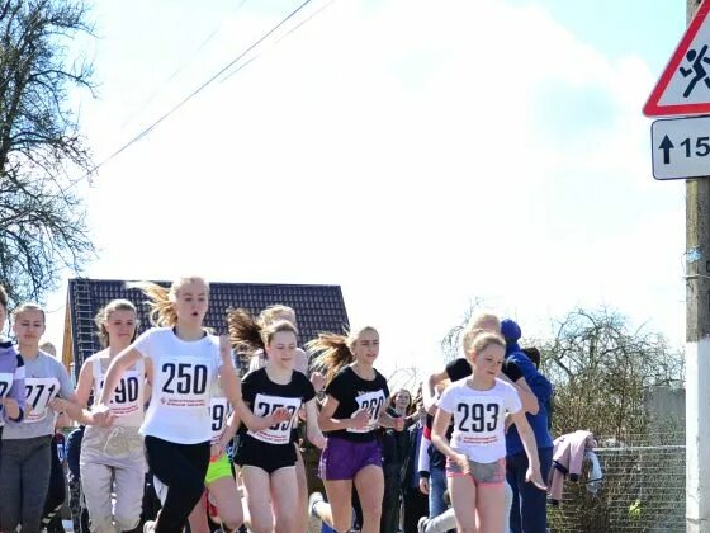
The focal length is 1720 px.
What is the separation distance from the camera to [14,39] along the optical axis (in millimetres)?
44284

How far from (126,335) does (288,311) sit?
4.40 feet

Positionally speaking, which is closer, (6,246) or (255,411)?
(255,411)

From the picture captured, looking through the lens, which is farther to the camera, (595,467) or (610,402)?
(610,402)

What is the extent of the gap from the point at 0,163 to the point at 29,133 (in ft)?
3.50

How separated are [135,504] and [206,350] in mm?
1861

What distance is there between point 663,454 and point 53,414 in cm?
520

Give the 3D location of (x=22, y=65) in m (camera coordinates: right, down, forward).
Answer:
(-8.59, -5.19, 43.96)

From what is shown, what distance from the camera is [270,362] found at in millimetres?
11942

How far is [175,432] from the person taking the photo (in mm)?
10732

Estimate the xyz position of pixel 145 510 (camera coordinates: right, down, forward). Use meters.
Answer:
(-2.08, 2.42, 17.02)

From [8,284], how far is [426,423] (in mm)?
30340

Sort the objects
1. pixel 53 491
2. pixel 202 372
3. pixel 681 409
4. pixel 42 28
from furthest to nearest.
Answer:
pixel 42 28
pixel 681 409
pixel 53 491
pixel 202 372

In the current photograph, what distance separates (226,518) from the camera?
1152 cm

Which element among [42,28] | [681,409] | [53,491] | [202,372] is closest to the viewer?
[202,372]

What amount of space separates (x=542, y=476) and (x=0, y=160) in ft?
108

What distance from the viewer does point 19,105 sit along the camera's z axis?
44.1 meters

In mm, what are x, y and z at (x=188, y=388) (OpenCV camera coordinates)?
(-1048, 769, 10780)

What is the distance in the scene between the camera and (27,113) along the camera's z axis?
145 feet

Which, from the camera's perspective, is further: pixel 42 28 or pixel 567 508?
pixel 42 28

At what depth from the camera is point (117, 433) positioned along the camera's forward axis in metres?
12.1

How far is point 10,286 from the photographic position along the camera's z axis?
143 feet

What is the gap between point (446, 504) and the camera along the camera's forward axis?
14436 mm
